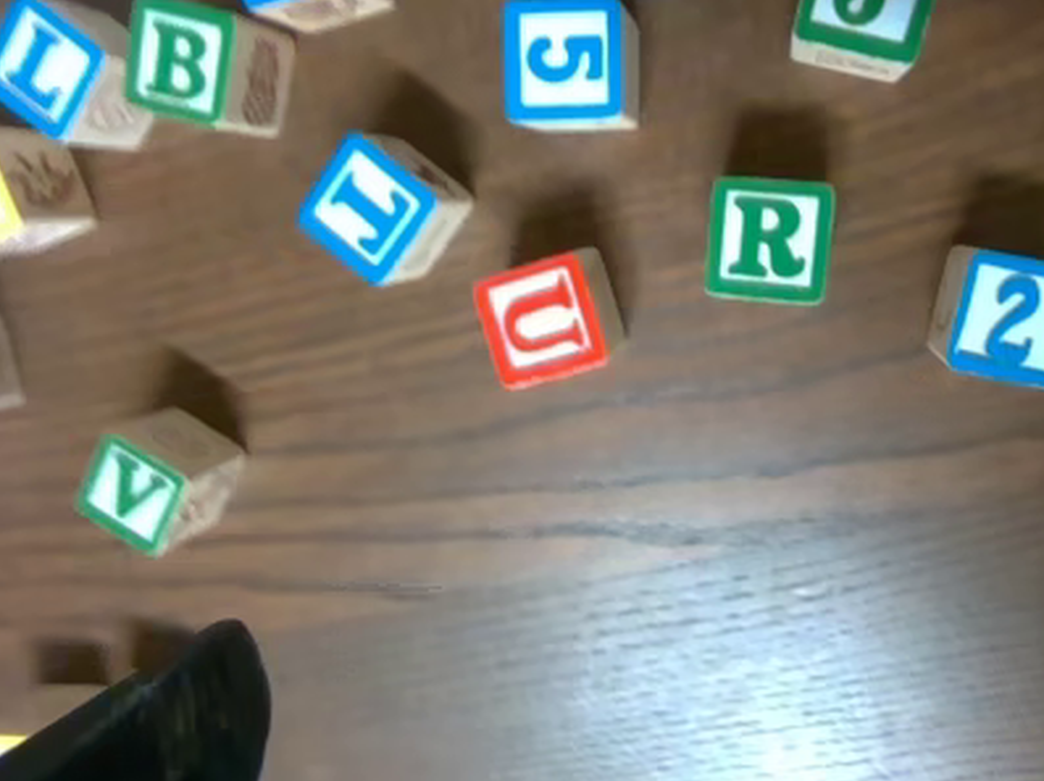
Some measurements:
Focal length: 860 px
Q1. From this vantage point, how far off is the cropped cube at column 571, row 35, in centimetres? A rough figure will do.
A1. 21

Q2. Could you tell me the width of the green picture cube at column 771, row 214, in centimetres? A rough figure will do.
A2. 3

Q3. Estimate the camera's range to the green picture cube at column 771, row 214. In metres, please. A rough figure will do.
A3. 0.21

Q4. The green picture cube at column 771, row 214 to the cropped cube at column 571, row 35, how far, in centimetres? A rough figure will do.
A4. 7

